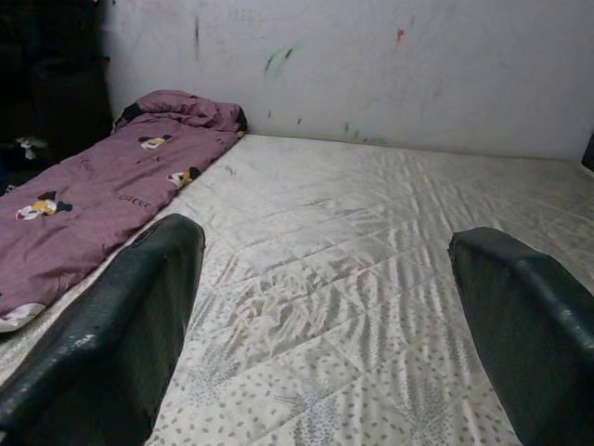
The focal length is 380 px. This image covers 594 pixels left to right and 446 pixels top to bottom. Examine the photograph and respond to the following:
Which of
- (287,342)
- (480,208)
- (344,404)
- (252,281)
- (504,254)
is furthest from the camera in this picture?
(480,208)

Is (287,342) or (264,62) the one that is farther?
(264,62)

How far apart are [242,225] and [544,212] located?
2.695 feet

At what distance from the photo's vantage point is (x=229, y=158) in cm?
129.5

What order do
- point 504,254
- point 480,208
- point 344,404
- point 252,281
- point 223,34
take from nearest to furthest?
point 504,254
point 344,404
point 252,281
point 480,208
point 223,34

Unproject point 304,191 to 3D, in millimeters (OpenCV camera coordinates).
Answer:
(25, -78, 1087)

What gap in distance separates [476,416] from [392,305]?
8.76 inches

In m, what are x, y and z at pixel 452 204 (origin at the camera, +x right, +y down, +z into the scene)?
(0.436, -0.039, 1.049)

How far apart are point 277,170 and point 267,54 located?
495mm

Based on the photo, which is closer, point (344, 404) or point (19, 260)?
point (344, 404)

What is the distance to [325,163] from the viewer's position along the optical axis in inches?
50.40

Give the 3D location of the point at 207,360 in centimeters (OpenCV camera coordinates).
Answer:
(-13.4, 21.4, 57.1)

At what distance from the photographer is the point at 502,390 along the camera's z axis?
0.261 ft

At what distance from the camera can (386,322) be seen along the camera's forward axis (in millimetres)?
648

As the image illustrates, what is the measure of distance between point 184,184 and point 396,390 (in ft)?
2.619

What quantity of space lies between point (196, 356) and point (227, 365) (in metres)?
0.053

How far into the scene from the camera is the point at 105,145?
4.181 ft

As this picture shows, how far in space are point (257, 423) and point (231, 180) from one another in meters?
0.766

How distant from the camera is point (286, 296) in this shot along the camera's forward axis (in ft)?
2.293

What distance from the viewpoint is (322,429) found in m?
0.482

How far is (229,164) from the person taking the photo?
1.246 m

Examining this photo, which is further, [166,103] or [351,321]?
[166,103]

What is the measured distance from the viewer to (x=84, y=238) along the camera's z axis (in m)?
0.811
